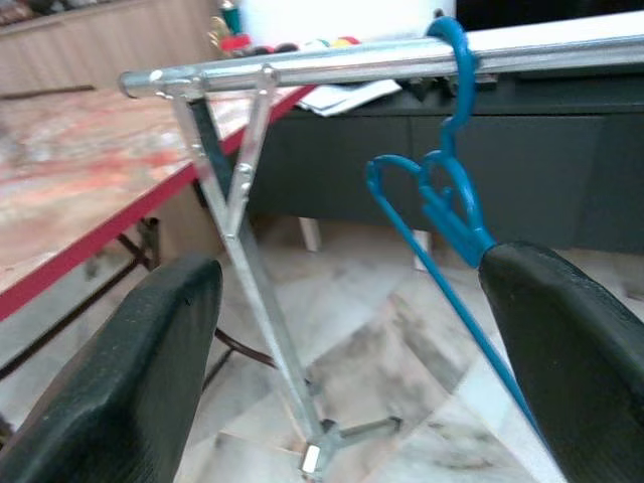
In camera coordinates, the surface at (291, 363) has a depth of 508 mm.
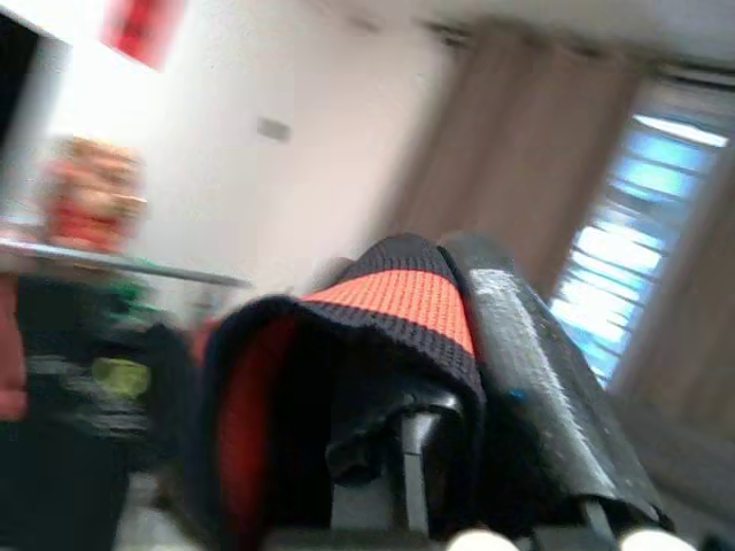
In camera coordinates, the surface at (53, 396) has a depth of 882 mm.
